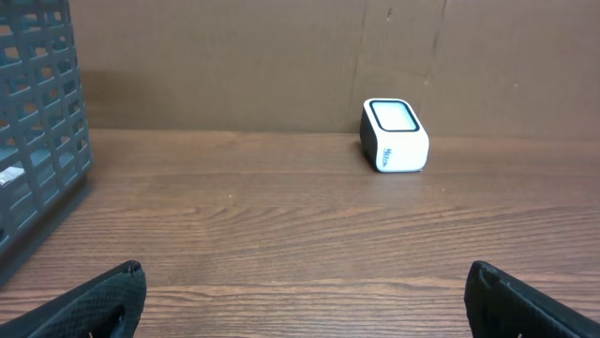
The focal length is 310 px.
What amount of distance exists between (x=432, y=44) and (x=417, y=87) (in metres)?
0.082

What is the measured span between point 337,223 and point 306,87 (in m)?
0.313

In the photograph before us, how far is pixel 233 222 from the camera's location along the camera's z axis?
37.2cm

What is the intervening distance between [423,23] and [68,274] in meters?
0.631

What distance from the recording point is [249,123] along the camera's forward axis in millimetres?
624

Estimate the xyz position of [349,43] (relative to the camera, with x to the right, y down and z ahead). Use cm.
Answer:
(8.9, -23.2, 55.8)

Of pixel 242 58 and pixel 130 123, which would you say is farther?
pixel 130 123

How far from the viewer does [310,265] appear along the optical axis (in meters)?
0.321

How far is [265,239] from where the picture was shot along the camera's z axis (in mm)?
350

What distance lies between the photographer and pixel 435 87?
0.608 meters

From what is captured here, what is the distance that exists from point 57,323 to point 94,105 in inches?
25.73

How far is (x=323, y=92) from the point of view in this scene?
0.600 m

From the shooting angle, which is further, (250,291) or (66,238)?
(66,238)

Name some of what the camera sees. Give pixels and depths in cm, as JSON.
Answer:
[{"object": "brown cardboard wall", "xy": [234, 65], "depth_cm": 56.7}]

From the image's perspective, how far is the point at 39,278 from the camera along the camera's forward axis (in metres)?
0.287

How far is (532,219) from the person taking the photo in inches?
16.27

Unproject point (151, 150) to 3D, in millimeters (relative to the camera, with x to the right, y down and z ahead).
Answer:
(-256, -33, 521)
